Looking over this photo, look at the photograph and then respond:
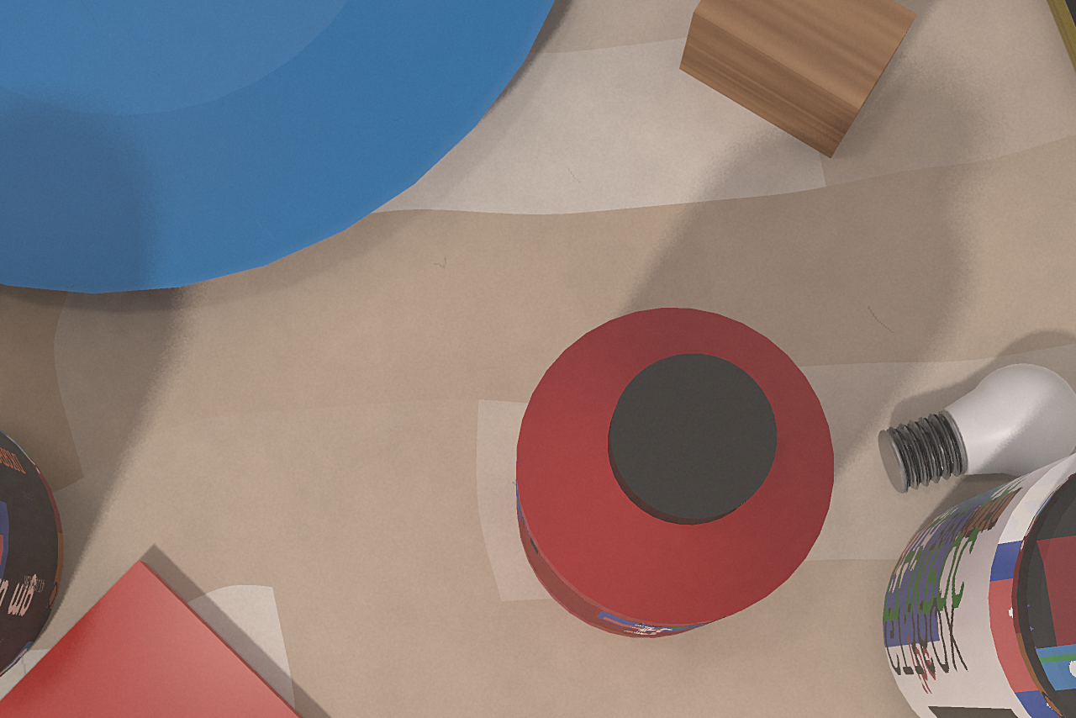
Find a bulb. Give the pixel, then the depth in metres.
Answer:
(986, 430), 0.462 metres

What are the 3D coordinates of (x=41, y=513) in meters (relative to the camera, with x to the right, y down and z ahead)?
(-0.118, 0.037, 0.455)

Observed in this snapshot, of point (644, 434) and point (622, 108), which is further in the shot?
point (622, 108)

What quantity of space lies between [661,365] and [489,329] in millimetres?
148

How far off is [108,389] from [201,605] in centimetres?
6.0

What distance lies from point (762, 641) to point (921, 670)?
5.2cm

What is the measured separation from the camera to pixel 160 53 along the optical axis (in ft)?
1.631

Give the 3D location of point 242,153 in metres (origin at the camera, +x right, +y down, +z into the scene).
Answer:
(-0.075, -0.052, 0.486)

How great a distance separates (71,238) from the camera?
473 millimetres

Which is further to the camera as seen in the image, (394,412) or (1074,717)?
(394,412)

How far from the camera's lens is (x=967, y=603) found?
38.1 centimetres

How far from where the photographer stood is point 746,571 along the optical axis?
0.373m

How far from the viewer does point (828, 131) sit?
48.1 centimetres

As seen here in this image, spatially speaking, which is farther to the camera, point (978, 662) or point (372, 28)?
point (372, 28)

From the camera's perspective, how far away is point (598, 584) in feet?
1.238

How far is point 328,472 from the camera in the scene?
0.483 metres

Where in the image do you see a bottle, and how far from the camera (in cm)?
[670, 472], 34.2 cm

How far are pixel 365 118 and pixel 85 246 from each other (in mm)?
77

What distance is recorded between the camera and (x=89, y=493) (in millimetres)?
481
